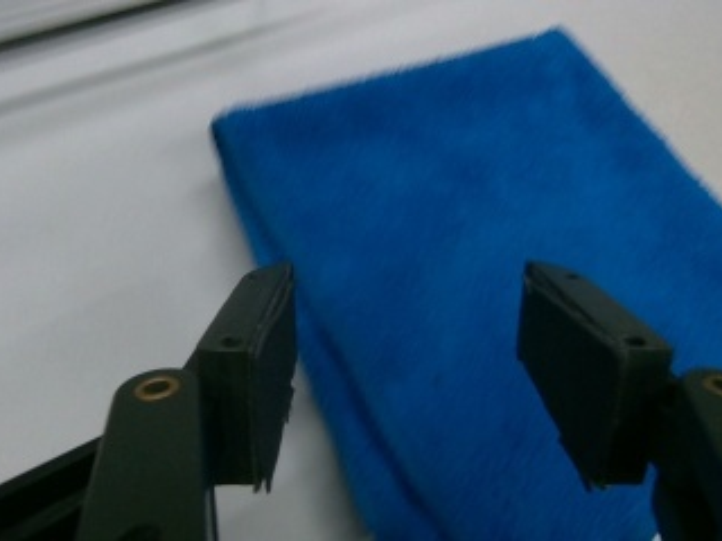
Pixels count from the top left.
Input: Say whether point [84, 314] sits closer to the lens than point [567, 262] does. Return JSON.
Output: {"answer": true}
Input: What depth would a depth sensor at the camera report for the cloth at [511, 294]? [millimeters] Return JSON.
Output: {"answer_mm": 143}
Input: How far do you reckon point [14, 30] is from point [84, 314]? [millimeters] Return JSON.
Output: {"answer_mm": 116}
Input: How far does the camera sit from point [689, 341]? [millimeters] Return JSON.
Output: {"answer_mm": 148}
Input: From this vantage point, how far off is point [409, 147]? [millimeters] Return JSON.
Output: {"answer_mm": 164}
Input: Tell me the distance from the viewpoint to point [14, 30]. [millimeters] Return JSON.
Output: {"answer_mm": 172}
